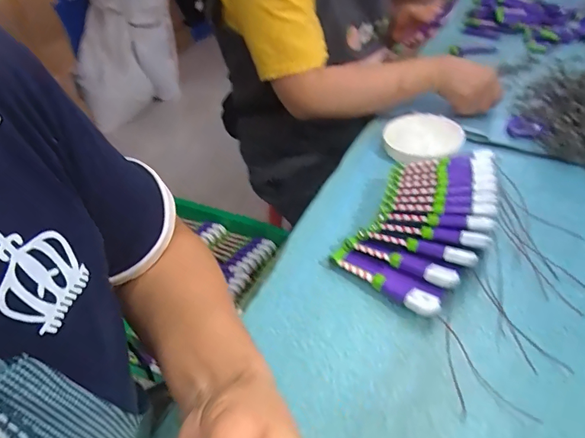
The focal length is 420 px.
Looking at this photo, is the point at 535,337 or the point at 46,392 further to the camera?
the point at 535,337

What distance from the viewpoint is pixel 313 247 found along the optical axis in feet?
1.596

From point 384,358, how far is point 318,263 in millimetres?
132

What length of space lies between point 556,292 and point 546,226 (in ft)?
0.349

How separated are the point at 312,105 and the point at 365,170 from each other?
186 mm

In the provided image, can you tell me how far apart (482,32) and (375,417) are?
98.2 cm

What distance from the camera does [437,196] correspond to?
1.560 ft

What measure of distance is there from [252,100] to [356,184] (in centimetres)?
42.6

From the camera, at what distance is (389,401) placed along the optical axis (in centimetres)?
34.3

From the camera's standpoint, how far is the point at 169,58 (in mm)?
2538

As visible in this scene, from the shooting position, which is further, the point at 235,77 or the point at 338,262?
the point at 235,77

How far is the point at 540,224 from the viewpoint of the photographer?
49.1 cm

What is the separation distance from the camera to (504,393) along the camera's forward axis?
1.113 feet

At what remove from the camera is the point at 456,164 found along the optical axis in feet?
1.649

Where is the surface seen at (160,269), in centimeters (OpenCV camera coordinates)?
(-10.5, 4.0, 33.2)

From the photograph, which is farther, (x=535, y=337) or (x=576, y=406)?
(x=535, y=337)

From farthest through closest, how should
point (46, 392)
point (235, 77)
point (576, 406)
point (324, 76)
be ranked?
point (235, 77), point (324, 76), point (576, 406), point (46, 392)

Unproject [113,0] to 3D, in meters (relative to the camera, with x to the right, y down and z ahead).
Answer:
(-1.031, -1.260, 2.428)

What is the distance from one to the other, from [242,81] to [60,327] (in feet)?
2.557

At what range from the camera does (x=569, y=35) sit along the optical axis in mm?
1013

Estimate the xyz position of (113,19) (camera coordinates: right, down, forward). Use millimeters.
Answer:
(-1041, -1158, 2444)

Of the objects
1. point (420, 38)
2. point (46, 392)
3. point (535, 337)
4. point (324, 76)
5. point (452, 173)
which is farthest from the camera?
point (420, 38)

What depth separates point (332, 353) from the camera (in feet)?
1.247
